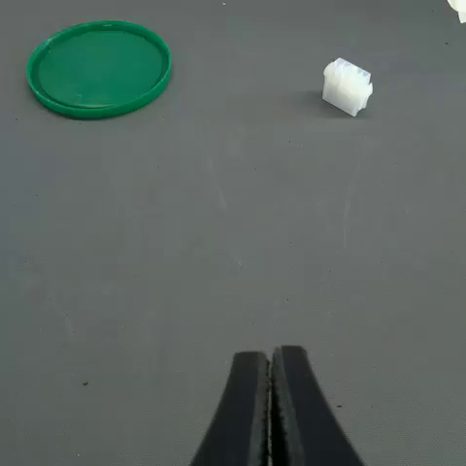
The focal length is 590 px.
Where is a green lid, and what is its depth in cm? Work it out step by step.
Location: (96, 68)
Opposite edges: (27, 69), (170, 69)
Apparent span = 170 - 27 = 143 px
Real span ≈ 8.6 cm
Depth = focal length × real span / apparent span = 590 × 8.6 / 143 = 35.5 cm
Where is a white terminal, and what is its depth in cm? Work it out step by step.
Location: (349, 87)
Opposite edges: (325, 75), (368, 98)
Apparent span = √((368 - 325)² + (98 - 75)²) = 49 px
Real span ≈ 2.9 cm
Depth = focal length × real span / apparent span = 590 × 2.9 / 49 = 34.9 cm
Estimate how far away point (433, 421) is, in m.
0.242
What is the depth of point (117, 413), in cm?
24.4
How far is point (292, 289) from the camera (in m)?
0.278
